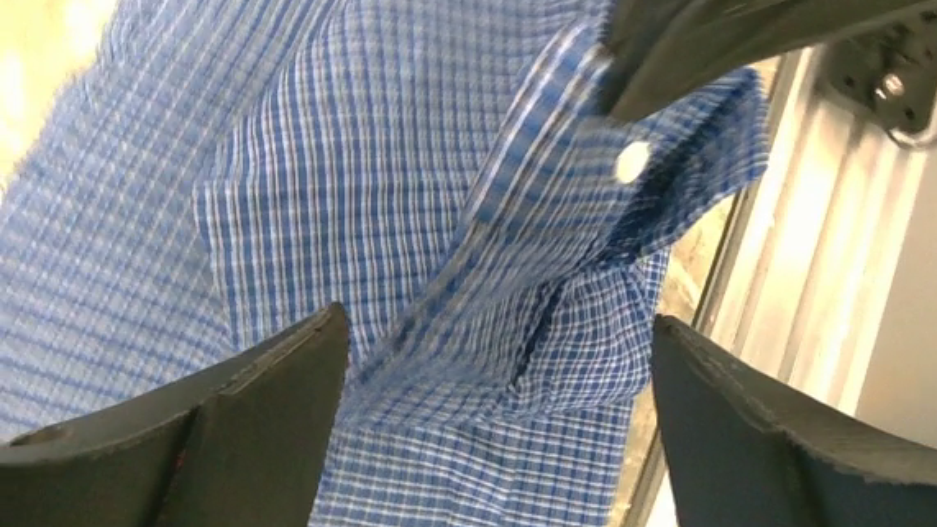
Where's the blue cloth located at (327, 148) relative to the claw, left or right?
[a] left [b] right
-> a
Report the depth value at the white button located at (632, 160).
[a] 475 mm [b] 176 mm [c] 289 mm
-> b
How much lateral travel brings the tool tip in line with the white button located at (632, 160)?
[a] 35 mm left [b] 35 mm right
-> b
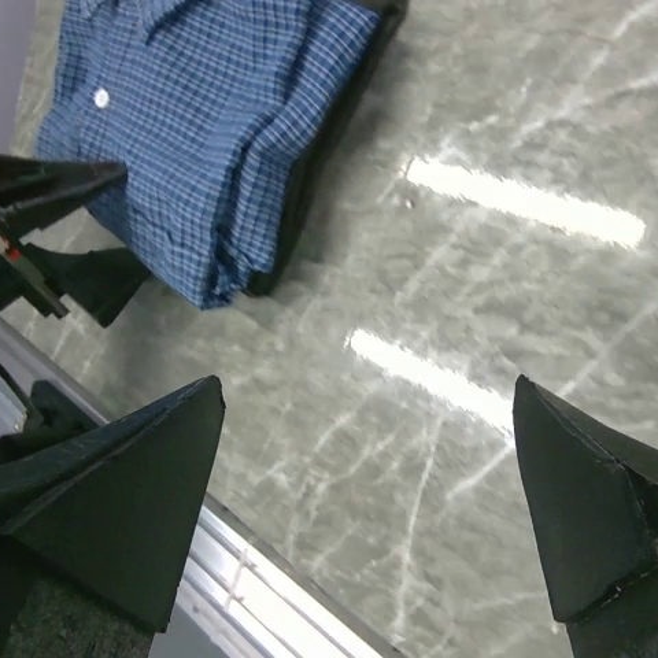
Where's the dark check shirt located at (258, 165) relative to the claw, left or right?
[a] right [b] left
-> b
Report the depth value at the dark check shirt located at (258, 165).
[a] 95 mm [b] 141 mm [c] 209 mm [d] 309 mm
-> d
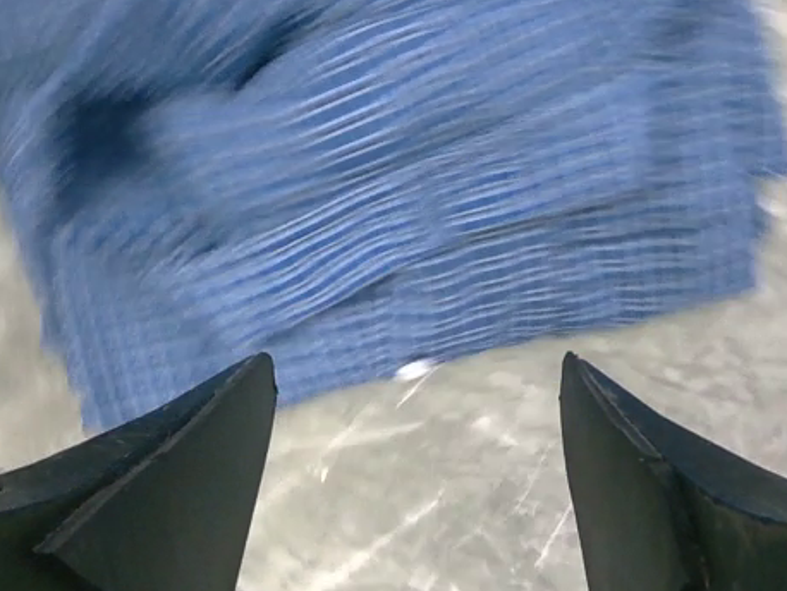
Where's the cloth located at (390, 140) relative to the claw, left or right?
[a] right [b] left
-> b
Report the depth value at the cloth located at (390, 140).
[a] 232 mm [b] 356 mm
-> a
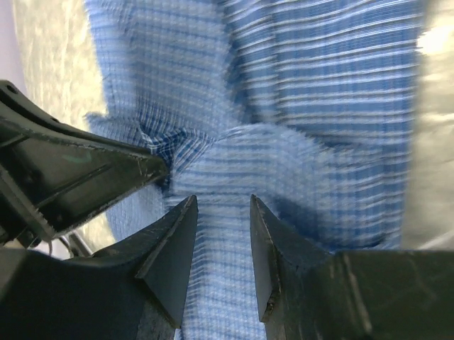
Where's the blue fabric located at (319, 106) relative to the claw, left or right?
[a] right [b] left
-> a
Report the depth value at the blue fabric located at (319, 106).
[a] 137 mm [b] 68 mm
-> a
